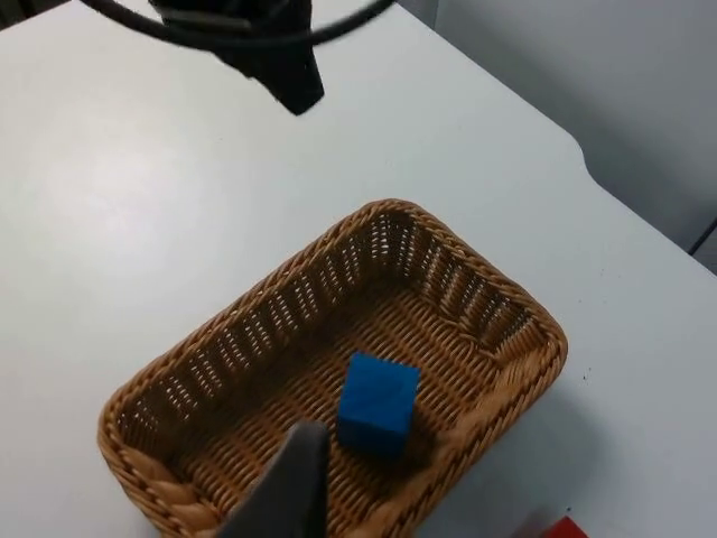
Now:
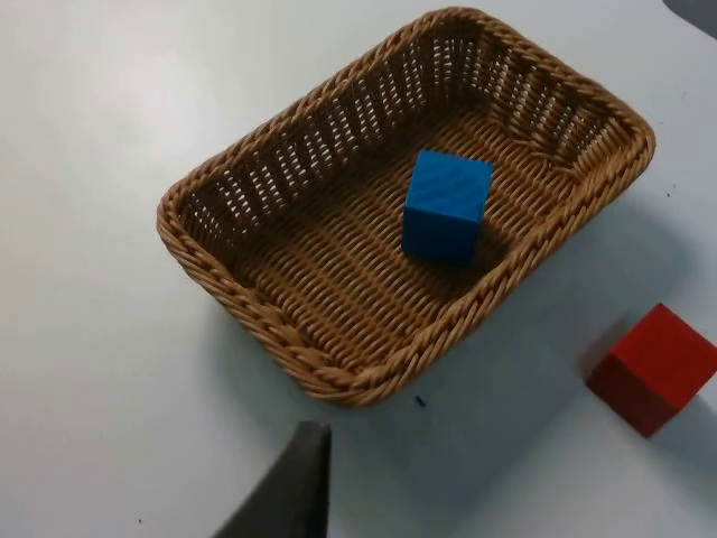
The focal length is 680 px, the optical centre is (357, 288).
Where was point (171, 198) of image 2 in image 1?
[112, 409]
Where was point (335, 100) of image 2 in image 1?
[276, 292]
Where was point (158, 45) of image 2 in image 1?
[109, 207]
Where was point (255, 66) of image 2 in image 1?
[204, 232]
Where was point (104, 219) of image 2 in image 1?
[49, 399]
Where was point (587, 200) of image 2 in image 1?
[504, 409]
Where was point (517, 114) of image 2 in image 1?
[447, 298]
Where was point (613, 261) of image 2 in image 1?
[532, 447]
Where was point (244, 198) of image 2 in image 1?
[186, 391]
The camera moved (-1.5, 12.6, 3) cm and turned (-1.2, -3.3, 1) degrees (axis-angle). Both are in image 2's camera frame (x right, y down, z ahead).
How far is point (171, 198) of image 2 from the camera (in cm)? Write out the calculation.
In image 1: (112, 409)
Lens distortion: small
With the camera's turn undone = (112, 409) rotated by (1.2, 3.3, -1) degrees = (158, 396)
Shift in y = 396 - 198 = 198 px
Pixels from centre = 396 - 288 = 108 px
Depth = (focal length * move down - pixels from centre * move ahead) / shift = (680 * 12.6 - 108 * 3) / 198 = (8568 - 324) / 198 = 8244 / 198 = 41.6 cm
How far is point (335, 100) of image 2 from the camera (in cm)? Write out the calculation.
In image 1: (276, 292)
Lens distortion: small
With the camera's turn undone = (276, 292) rotated by (1.2, 3.3, -1) degrees = (315, 279)
Shift in y = 279 - 100 = 179 px
Pixels from centre = 279 - 288 = -9 px
Depth = (focal length * move down - pixels from centre * move ahead) / shift = (680 * 12.6 - (-9) * 3) / 179 = (8568 - (-27)) / 179 = 8595 / 179 = 48.0 cm
